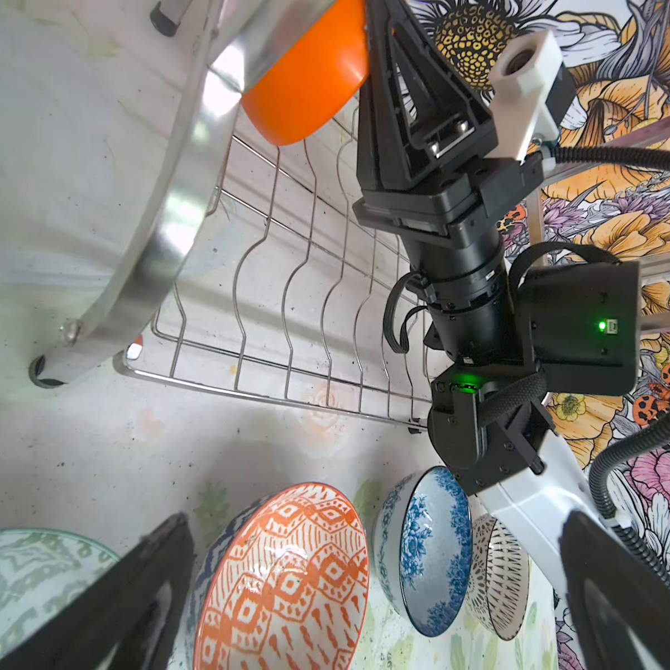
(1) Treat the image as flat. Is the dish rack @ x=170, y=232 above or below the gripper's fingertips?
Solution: above
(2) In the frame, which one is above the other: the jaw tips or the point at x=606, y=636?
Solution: the jaw tips
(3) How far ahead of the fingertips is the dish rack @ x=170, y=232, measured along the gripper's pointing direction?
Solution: 3.9 cm
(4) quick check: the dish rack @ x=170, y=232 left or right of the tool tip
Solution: left
